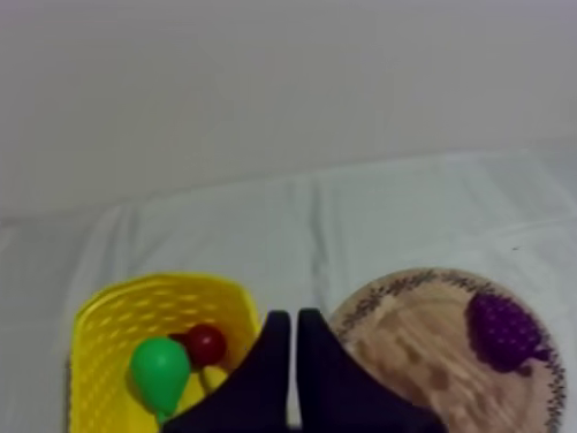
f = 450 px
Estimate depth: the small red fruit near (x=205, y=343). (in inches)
18.9
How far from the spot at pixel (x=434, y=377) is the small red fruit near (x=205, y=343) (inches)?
10.7
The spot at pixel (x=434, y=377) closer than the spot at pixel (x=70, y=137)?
yes
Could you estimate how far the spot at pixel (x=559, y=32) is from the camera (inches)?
26.4
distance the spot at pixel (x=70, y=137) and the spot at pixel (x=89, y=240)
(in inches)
6.5
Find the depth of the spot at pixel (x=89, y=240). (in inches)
25.9
